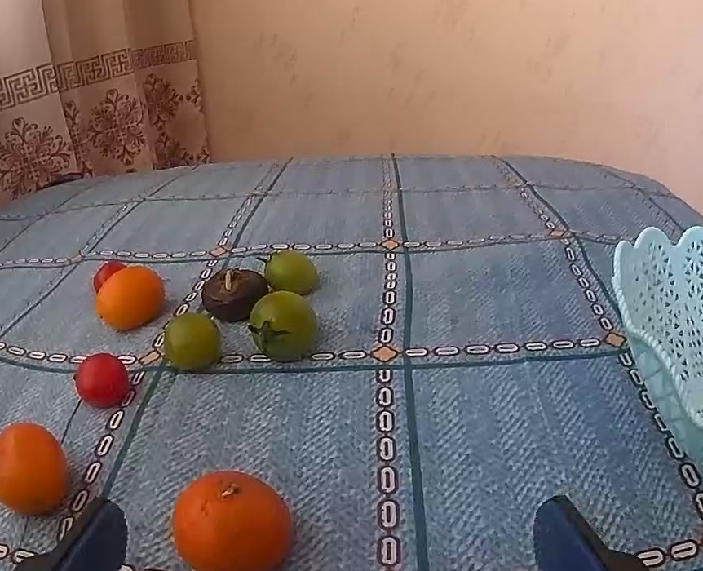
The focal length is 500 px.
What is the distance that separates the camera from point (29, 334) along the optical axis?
0.271m

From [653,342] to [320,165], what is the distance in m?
0.480

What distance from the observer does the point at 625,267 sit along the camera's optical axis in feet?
0.624

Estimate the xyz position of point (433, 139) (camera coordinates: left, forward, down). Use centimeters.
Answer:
(-20.2, 119.4, -36.2)

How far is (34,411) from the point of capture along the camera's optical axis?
0.215 meters

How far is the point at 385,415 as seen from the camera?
0.689 ft

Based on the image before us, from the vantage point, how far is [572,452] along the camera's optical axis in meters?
0.180

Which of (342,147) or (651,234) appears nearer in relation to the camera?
(651,234)

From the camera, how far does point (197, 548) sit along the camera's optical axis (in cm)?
13.0

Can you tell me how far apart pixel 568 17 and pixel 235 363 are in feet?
3.868

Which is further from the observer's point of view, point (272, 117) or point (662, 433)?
point (272, 117)

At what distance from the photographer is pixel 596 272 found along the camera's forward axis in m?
0.308

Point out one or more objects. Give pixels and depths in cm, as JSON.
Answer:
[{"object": "orange", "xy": [232, 525], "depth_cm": 13.2}, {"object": "dark fruit", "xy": [234, 294], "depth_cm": 27.5}]

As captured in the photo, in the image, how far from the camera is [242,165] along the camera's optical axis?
0.599 metres

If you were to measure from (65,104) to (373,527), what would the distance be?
0.753 m

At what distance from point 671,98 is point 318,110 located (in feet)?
2.995

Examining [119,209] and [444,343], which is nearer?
[444,343]

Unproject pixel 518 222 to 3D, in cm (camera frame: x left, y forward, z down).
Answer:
(-13.2, 38.1, -5.3)
